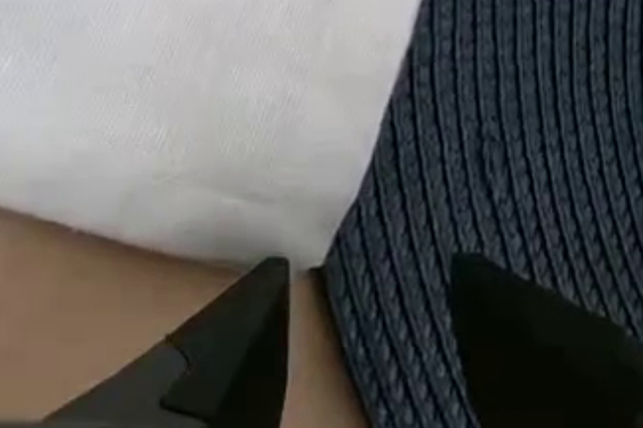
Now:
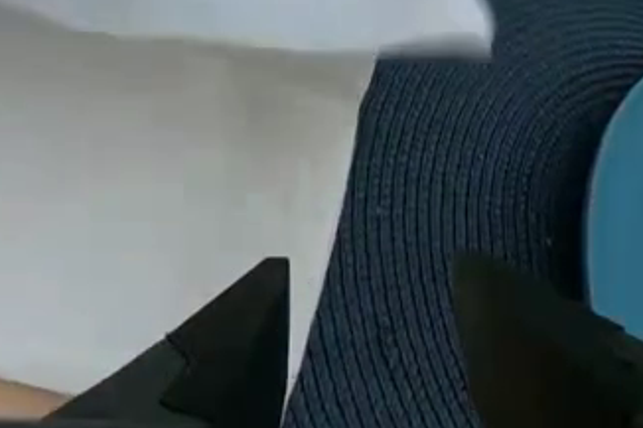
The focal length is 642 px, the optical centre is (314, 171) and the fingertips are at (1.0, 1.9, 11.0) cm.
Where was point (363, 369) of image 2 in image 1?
[454, 199]
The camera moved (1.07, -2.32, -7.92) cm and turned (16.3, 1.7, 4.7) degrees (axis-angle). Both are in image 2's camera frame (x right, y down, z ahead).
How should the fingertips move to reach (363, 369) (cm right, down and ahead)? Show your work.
In image 1: (454, 199)
Lens distortion: small
Without the rotation = (454, 199) rotated by (-16.3, -1.7, -4.7) degrees = (451, 377)
Parallax in x = 451 - 363 = 88 px
Pixels from centre = 451 - 314 = 137 px
Depth = (focal length * move right - pixels from centre * move ahead) / parallax = (642 * 1.07 - 137 * (-7.92)) / 88 = (686.94 - (-1085.04)) / 88 = 1771.98 / 88 = 20.1 cm
Right of the camera = (x - centre x) * depth / focal length = (363 - 314) * 20.1 / 642 = 1.5 cm
Down from the camera = (y - centre y) * depth / focal length = (369 - 171) * 20.1 / 642 = 6.2 cm
Offset = (right, down, depth) - fingertips = (1.5, 6.2, 20.1) - (1.0, 1.9, 11.0) = (0.5, 4.3, 9.1) cm
Between the fingers? no
